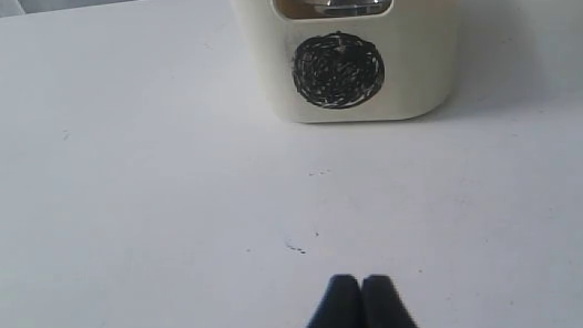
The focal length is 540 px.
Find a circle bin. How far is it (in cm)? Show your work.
Position in the image: (348, 21)
Endpoints: (242, 25), (457, 25)
Apparent size = 457 - 242 = 215 px
Physical size ≈ 15.2 cm
Depth = focal length · physical size / apparent size = 540 · 15.2 / 215 = 38.2 cm
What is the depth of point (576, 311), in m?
0.276
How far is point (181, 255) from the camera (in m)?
0.339
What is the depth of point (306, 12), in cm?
37.2
